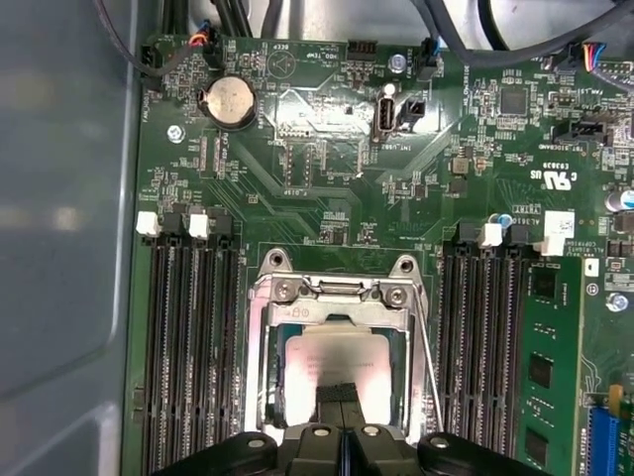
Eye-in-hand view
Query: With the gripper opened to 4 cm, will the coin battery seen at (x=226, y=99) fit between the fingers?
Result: Yes
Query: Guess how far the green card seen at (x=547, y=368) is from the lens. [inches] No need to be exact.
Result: 6 in
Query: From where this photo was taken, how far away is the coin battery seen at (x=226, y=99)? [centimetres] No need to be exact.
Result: 16 cm
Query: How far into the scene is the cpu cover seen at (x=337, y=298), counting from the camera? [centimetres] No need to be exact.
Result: 16 cm
